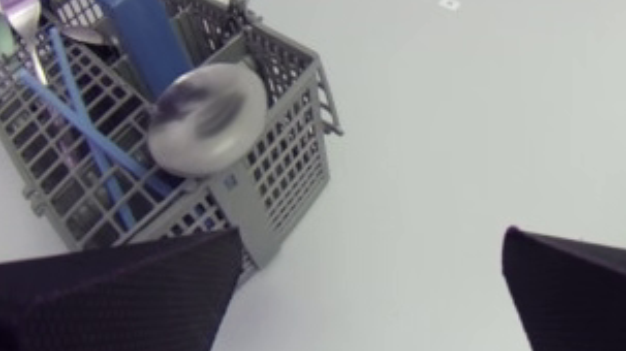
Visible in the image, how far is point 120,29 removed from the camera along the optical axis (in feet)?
0.440

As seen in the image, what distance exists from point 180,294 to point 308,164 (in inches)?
7.84

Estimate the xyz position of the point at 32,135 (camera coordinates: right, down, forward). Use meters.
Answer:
(-0.158, -0.017, 0.228)

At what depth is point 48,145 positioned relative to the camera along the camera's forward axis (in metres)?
0.215

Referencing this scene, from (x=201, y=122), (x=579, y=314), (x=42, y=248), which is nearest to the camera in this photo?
(x=579, y=314)

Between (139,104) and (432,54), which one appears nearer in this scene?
(139,104)

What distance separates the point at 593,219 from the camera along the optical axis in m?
0.282

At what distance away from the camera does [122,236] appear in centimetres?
18.3

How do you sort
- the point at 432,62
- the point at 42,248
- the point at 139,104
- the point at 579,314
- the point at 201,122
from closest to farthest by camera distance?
the point at 579,314
the point at 201,122
the point at 139,104
the point at 42,248
the point at 432,62

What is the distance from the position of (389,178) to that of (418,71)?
0.106 metres

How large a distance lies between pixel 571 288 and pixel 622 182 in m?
0.286

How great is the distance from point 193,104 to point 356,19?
30.5cm

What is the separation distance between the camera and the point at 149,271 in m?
0.071

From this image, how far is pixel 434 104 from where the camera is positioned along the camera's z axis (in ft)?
1.153

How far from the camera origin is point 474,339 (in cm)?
25.6

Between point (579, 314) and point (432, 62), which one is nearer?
point (579, 314)

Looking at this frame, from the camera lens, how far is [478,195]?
1.003 ft

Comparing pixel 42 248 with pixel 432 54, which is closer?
pixel 42 248

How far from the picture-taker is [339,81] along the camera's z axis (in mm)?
374

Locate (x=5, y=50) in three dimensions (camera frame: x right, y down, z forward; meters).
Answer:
(-0.208, -0.074, 0.256)

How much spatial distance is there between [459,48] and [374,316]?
239mm

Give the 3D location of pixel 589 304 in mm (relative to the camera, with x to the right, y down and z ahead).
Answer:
(44, 23, 66)

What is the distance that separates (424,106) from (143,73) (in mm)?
249
